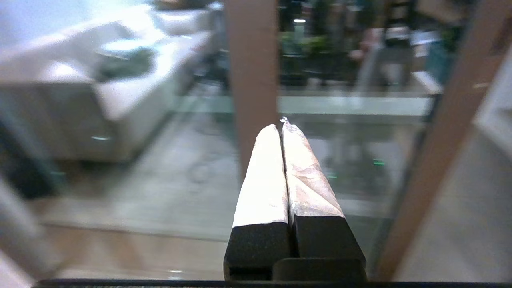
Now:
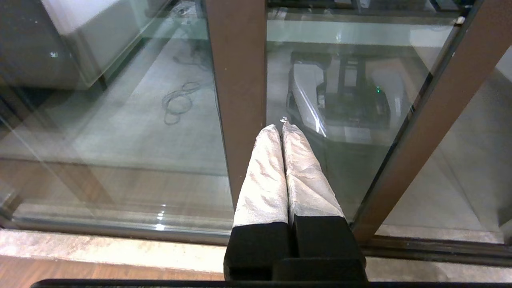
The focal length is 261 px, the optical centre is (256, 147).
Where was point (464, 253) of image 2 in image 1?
out of view
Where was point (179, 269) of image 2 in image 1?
out of view
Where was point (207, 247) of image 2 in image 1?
out of view
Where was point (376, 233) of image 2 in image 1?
out of view
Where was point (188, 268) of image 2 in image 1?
out of view
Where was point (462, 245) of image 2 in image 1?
out of view
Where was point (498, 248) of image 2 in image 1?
out of view
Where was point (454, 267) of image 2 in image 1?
out of view
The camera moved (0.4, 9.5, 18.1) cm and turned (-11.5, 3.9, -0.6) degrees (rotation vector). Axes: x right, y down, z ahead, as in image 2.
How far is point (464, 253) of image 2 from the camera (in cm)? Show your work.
In image 1: out of view, so can't triangulate
Estimated depth: about 93.2 cm
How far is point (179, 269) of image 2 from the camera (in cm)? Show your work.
In image 1: out of view, so can't triangulate
Estimated depth: about 87.2 cm
